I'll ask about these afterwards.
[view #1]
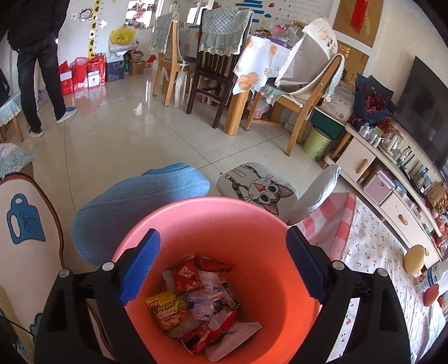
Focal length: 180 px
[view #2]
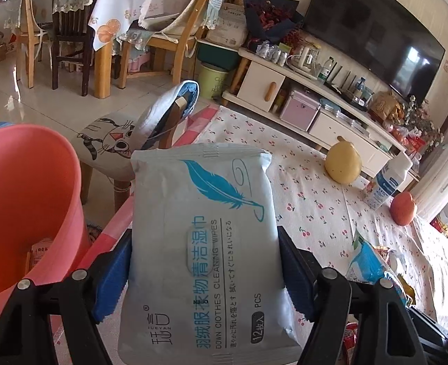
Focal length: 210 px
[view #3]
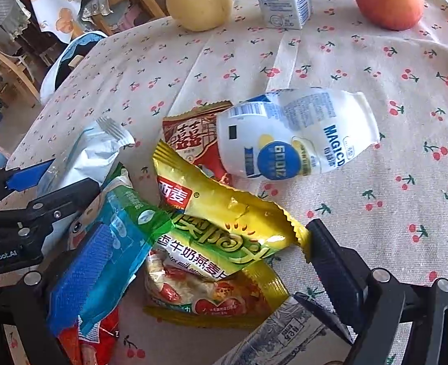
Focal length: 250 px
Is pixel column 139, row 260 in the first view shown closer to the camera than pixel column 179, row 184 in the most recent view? yes
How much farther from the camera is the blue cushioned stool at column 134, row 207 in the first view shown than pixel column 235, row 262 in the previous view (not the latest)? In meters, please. 0.127 m
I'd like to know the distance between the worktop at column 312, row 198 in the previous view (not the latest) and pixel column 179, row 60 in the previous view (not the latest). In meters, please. 1.168 m
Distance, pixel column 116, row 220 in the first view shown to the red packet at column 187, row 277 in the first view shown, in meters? 0.143 m
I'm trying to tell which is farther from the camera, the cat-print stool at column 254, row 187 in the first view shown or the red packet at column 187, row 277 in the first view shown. the cat-print stool
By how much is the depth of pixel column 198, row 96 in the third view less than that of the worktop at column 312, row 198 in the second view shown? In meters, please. 0.117 m
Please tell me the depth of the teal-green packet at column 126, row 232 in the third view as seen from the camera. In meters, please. 0.100 m
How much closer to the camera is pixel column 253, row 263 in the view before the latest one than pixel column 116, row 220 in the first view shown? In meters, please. 0.109 m
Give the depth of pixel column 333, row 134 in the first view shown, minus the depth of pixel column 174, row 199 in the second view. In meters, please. 1.102 m
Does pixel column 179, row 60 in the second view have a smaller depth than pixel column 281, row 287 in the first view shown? no
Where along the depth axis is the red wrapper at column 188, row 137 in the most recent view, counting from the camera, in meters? 0.152 m
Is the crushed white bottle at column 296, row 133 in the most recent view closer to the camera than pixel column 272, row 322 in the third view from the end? yes
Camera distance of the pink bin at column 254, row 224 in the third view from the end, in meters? 0.209 m
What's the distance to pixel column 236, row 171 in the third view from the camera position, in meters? 0.140 m
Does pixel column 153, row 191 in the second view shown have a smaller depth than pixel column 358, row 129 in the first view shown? yes
